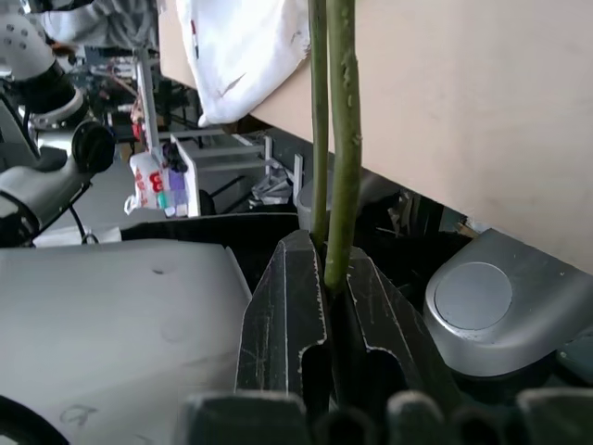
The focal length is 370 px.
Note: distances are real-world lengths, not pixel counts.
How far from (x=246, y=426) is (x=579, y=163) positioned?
0.389 feet

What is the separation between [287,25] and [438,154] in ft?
0.449

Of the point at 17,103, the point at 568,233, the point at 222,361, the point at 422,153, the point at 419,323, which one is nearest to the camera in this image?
the point at 419,323

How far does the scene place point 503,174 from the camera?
0.130 meters

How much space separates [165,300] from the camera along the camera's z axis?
0.858 ft

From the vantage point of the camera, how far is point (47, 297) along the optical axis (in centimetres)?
25.1

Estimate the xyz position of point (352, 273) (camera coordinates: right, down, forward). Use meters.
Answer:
(0.012, 0.010, 0.070)

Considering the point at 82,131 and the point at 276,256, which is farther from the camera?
the point at 82,131

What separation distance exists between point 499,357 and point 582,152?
203 millimetres

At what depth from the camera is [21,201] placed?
394mm

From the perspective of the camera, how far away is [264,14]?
0.250 meters

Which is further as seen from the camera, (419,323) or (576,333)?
(576,333)

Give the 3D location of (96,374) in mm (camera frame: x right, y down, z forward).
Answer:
(-117, 91, 217)

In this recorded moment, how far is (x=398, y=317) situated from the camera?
63mm

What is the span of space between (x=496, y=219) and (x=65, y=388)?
240 millimetres

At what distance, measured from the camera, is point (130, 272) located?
0.920 feet

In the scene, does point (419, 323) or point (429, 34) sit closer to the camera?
point (419, 323)

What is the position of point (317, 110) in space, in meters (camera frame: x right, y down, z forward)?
(0.006, -0.026, 0.086)

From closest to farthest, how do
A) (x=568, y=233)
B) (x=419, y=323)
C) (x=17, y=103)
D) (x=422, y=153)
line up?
(x=419, y=323), (x=568, y=233), (x=422, y=153), (x=17, y=103)

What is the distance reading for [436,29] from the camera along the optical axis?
14.4 cm

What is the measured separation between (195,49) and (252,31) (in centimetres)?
15.0

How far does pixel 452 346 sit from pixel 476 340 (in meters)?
0.018

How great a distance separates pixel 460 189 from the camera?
0.482ft
